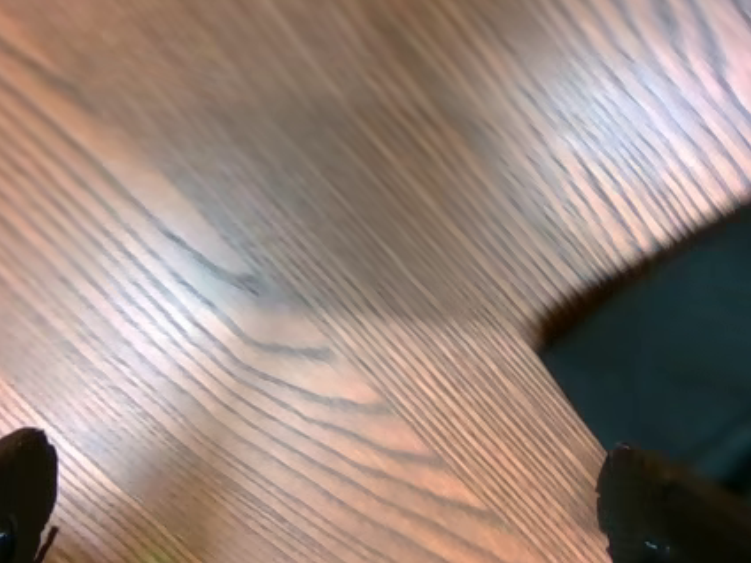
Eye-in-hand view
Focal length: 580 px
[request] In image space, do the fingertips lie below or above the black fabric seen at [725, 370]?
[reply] Below.
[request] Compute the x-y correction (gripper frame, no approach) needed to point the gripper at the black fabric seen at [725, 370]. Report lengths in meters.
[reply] Right: 0.133 m / down: 0.046 m.
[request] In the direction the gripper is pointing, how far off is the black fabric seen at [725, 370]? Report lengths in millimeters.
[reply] About 85 mm.
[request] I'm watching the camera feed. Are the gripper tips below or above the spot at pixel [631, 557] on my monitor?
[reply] Above.
